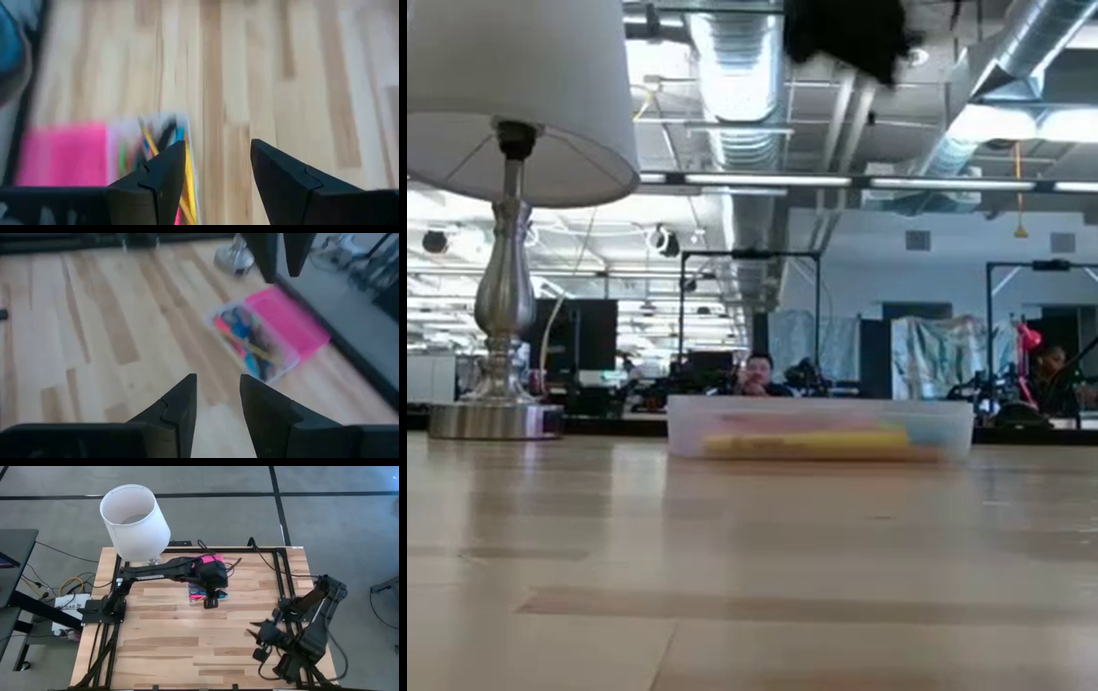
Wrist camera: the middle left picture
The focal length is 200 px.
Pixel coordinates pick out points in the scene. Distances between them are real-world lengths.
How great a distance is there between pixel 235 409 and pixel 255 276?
0.467 m

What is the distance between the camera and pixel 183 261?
0.643 m

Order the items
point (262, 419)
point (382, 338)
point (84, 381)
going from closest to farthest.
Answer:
1. point (262, 419)
2. point (84, 381)
3. point (382, 338)

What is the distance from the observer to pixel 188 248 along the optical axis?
2.272ft

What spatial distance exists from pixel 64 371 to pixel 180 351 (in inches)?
8.84

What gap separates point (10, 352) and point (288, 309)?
65.3 centimetres

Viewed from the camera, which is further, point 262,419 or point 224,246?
point 224,246

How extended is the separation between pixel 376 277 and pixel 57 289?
3326 millimetres

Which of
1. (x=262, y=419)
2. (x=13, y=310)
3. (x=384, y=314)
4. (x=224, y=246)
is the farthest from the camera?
(x=384, y=314)

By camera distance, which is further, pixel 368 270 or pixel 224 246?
pixel 368 270

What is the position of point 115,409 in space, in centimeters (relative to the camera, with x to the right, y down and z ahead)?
(-14.9, 11.0, 35.3)

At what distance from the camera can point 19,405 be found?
328 mm

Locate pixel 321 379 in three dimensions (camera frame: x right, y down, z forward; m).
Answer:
(0.289, 0.079, 0.481)

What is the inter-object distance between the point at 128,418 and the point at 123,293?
0.316 metres

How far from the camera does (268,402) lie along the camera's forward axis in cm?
7.3

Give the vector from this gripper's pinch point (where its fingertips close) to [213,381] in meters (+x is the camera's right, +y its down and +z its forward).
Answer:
(0.017, 0.054, 0.312)

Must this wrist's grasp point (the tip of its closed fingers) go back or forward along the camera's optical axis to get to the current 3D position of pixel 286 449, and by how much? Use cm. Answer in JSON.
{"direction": "back", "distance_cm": 4.8}

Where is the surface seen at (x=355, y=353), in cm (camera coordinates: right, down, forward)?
(41.0, 1.8, 53.0)

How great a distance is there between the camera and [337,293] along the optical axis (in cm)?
241.9

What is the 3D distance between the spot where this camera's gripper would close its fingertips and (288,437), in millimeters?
52

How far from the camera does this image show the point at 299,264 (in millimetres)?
246

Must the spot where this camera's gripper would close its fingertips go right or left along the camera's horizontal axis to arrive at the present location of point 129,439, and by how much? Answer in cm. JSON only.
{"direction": "left", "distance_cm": 2.3}

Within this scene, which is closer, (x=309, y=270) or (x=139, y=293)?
(x=139, y=293)

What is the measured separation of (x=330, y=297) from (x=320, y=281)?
282 mm

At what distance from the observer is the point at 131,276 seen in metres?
0.557

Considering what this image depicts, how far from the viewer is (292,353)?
0.466 metres

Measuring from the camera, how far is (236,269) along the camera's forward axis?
0.638 metres
